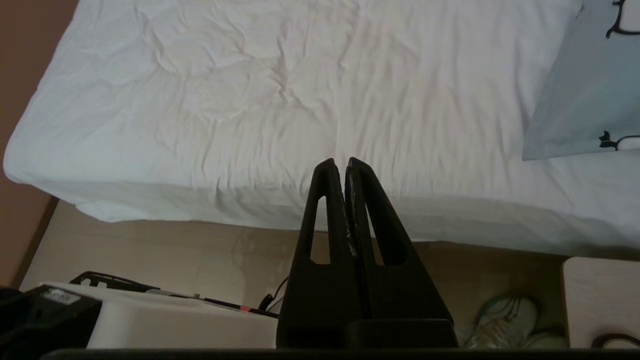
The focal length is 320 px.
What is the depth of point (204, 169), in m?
0.700
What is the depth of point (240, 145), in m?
0.668
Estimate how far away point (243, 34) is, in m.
0.795
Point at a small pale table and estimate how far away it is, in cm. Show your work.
Position in the image: (599, 300)
Edge pixels: (601, 259), (601, 334)
Span in pixels = 334 - 259 = 75 px
Real span: about 9.5 cm
Depth = focal length * real span / span in pixels = 320 * 9.5 / 75 = 40.5 cm
